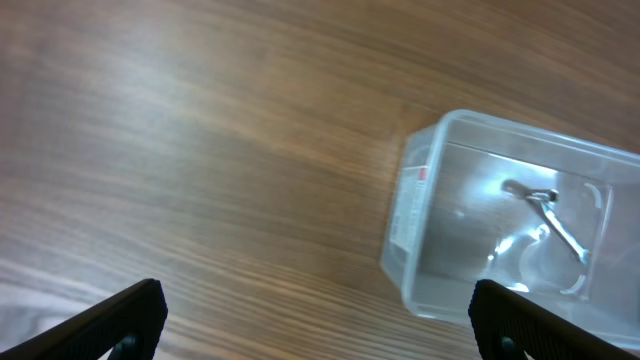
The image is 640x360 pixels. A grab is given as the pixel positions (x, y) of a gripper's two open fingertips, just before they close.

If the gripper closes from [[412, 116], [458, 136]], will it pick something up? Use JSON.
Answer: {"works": false, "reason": "off_balance"}

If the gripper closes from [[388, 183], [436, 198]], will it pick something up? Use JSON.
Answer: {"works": true}

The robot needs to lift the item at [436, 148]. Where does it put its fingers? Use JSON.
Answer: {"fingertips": [[391, 181], [432, 203]]}

